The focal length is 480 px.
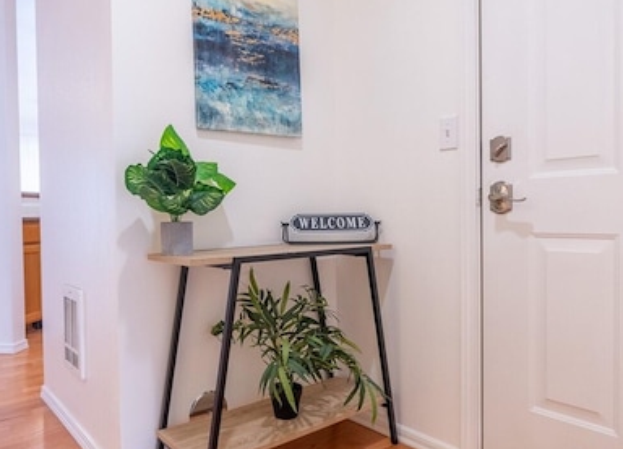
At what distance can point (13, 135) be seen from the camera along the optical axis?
3.18 m

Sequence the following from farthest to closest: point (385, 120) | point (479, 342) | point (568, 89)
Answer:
point (385, 120) → point (479, 342) → point (568, 89)

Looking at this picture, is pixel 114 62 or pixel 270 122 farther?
pixel 270 122

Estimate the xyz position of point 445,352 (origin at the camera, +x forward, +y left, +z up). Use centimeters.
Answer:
(161, -46, -44)

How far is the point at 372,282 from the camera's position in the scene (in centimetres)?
169

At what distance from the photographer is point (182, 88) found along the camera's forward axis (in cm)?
161

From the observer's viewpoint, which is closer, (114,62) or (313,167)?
(114,62)

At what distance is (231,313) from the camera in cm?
133

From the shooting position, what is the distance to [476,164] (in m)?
1.50

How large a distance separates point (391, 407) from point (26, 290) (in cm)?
308

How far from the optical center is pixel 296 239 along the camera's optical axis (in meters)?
1.70

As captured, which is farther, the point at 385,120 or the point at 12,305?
the point at 12,305

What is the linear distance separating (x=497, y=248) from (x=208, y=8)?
1.24 m

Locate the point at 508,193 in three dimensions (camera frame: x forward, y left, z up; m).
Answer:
(1.43, -0.60, 0.09)

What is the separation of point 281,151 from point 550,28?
3.23 feet

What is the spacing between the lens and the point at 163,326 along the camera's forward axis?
1.59m

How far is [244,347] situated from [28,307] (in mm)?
2665

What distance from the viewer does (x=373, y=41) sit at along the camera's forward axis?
1.84 m

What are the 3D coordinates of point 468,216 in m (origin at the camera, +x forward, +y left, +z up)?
(1.51, -0.51, 0.03)

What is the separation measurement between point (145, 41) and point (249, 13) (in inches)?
15.5

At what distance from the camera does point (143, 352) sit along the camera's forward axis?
155 centimetres

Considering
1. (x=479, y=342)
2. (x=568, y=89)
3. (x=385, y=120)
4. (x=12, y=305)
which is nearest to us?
(x=568, y=89)

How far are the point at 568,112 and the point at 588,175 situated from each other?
0.61 feet
